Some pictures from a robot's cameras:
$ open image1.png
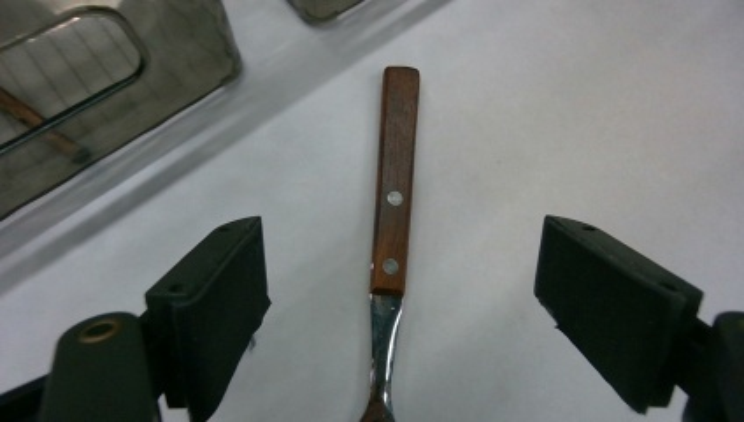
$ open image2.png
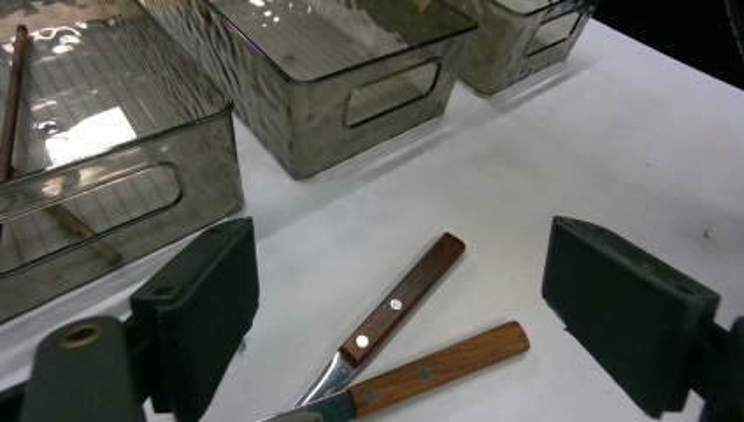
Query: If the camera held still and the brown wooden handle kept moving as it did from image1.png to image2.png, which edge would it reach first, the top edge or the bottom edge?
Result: The bottom edge.
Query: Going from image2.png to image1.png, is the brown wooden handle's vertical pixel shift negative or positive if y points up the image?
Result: Positive.
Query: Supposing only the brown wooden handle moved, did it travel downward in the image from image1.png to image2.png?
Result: Yes.
